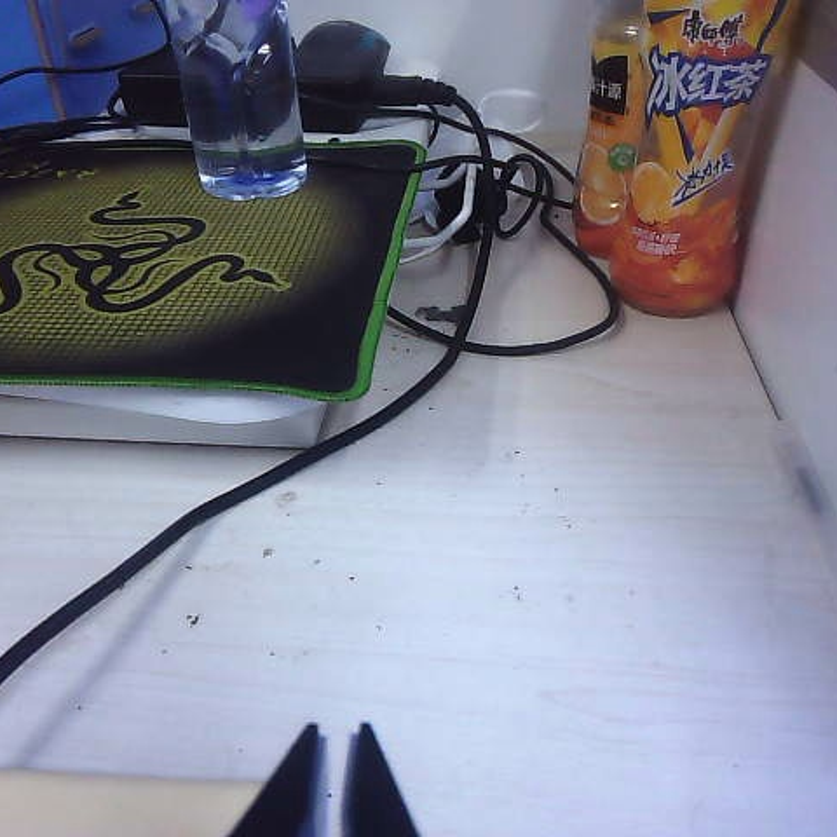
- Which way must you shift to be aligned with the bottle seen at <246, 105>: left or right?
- Left
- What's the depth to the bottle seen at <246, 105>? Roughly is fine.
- 15 in
